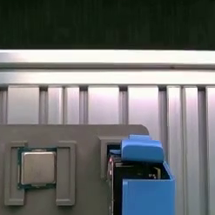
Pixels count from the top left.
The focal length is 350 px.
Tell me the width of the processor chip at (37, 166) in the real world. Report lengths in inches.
1.2 inches
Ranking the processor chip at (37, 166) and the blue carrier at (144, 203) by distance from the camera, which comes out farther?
the processor chip
